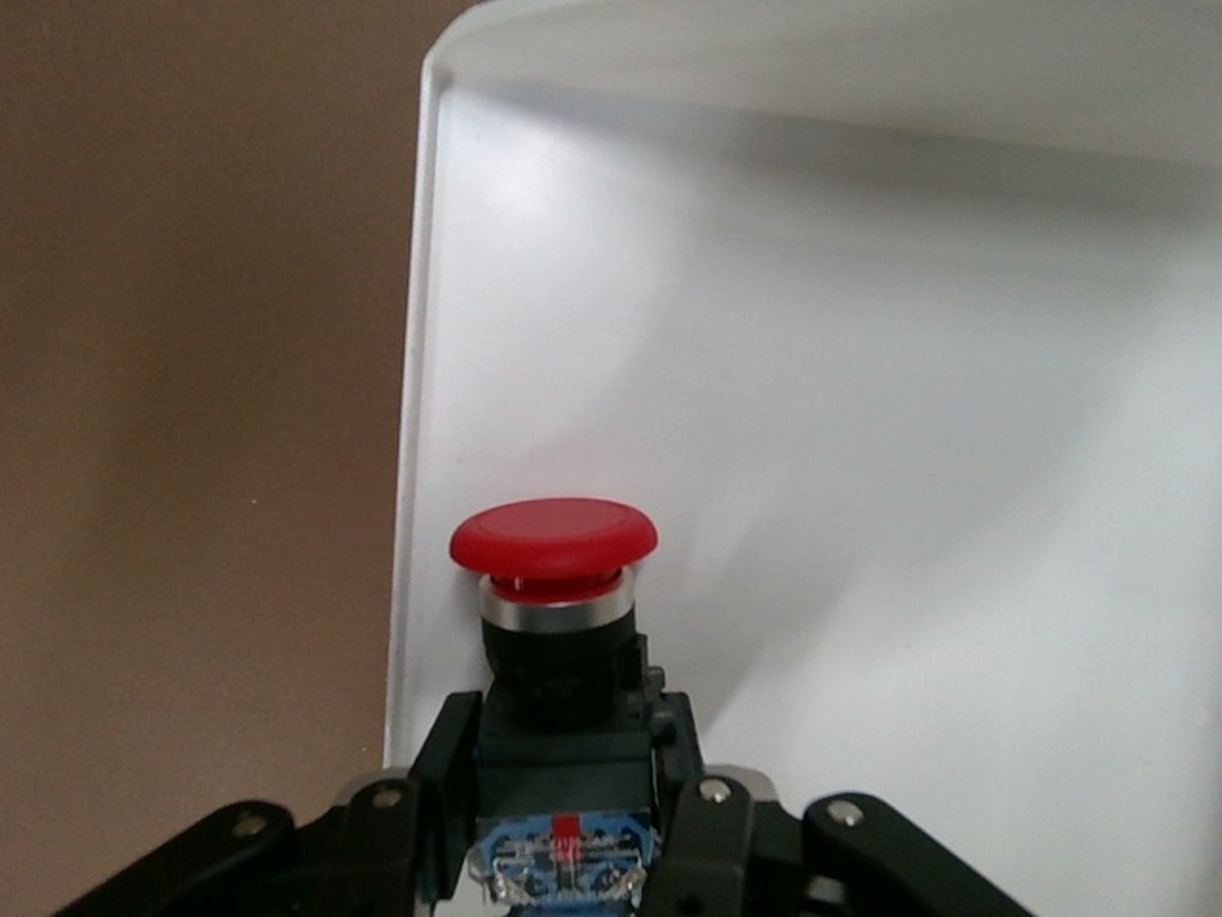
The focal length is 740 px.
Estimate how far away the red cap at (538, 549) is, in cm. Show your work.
Physical size ≈ 3.6 cm
Opposite edges: (451, 549), (652, 549)
Size in pixels = 652 - 451 = 201 px
Depth = focal length · physical size / size in pixels = 740 · 3.6 / 201 = 13.3 cm
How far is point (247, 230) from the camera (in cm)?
28.3
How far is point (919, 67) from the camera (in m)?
0.134
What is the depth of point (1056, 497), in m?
0.165
